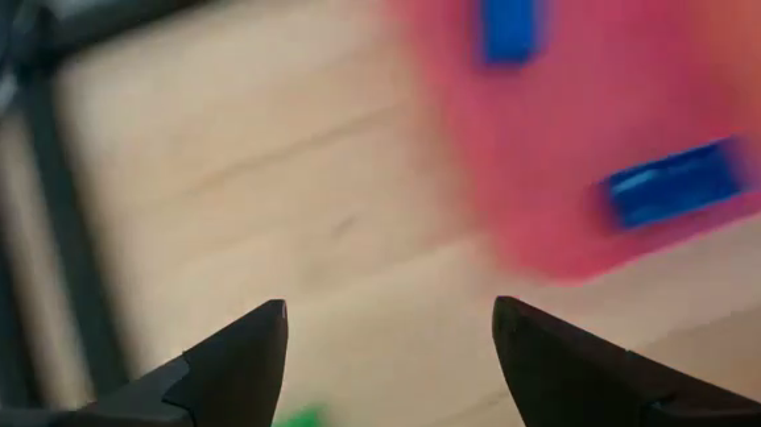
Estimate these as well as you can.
Please tell me the depth of the blue block at pixel (x=671, y=186) as seen from the camera. Tell me briefly.
I'd estimate 23 cm.

From the wrist cam's point of view, where is the blue block at pixel (x=671, y=186) relative to the gripper's aim, horizontally and vertically? Tell me briefly.
Jog 16 cm to the right and 1 cm up.

